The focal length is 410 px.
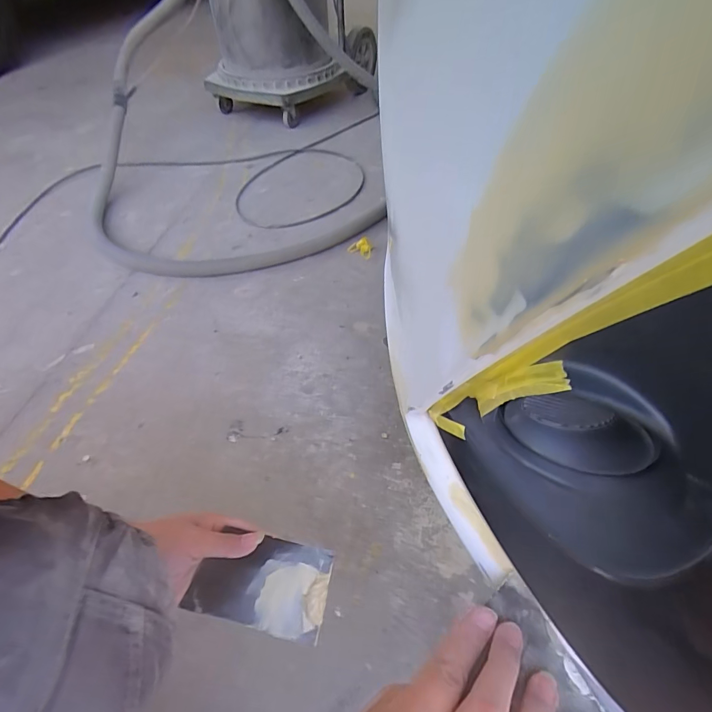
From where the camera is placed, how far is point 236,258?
0.88 meters

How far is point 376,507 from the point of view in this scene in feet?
1.83

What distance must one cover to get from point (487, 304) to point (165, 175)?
117.5 centimetres

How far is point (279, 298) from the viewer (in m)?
0.82

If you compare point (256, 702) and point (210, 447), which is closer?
point (256, 702)

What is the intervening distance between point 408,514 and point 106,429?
48.7cm

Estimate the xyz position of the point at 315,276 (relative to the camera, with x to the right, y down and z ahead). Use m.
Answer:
(-0.083, -0.164, 0.846)

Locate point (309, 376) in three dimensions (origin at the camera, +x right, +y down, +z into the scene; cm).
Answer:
(-7.9, 3.5, 69.7)

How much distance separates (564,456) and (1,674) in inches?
11.64

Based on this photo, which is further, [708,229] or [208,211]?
[208,211]

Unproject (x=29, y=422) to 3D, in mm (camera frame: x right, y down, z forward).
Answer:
(-525, 106, 657)

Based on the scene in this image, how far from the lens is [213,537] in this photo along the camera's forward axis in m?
0.37

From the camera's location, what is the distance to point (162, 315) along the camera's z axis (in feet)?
2.65

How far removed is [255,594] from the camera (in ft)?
1.20

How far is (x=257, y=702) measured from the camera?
0.43m

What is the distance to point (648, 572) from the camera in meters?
0.22

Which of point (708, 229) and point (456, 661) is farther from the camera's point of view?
point (456, 661)

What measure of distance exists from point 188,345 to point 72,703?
65.1 cm

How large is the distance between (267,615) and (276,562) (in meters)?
0.04

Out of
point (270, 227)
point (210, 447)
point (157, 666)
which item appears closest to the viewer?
point (157, 666)

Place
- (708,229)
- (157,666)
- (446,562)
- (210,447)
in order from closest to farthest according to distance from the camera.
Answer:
(708,229) < (157,666) < (446,562) < (210,447)

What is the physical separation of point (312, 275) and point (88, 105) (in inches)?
41.48

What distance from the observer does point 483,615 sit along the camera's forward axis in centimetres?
26.4
